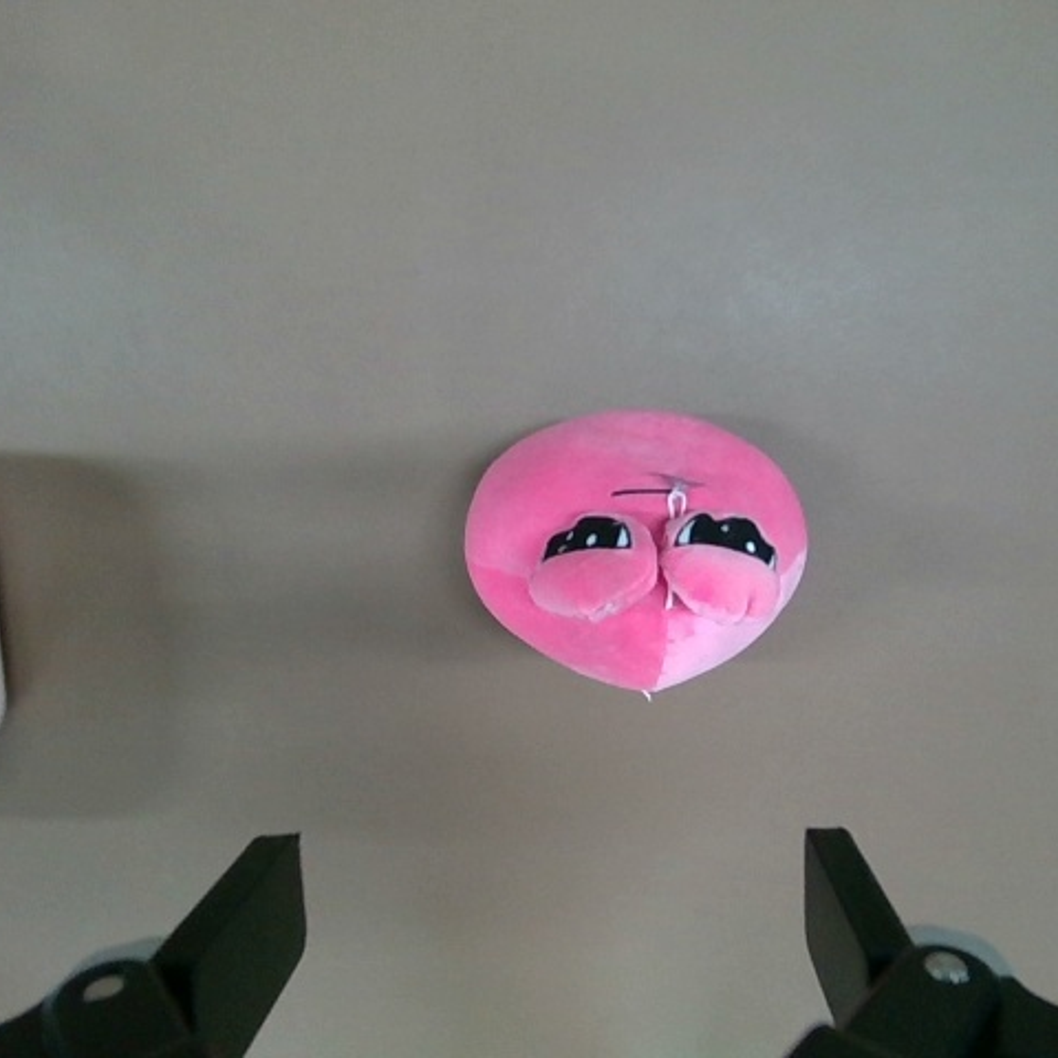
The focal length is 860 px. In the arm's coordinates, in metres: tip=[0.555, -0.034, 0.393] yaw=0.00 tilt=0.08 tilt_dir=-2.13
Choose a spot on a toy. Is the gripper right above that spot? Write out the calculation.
Toy: at (638, 538)
Spot straight below the gripper: (599, 589)
Error right in the image: about 0.016 m
Error up in the image: about 0.017 m
Image right, in the arm's axes = (cos(yaw), sin(yaw)) = (cos(0.00), sin(0.00)) = (1.000, 0.000)
Image up, in the arm's axes = (-sin(yaw), cos(yaw)) = (0.000, 1.000)
Move = error right * image right + error up * image up = 0.016 * (1.000, 0.000) + 0.017 * (0.000, 1.000) = (0.016, 0.017) m
Goal = tip + move = (0.555, -0.034) + (0.016, 0.017) = (0.571, -0.017) m
Distance to move = sqrt(0.016^2 + 0.017^2) = 0.023 m
Lined up (within 0.02 m)? 0.023 >= 0.02, so no
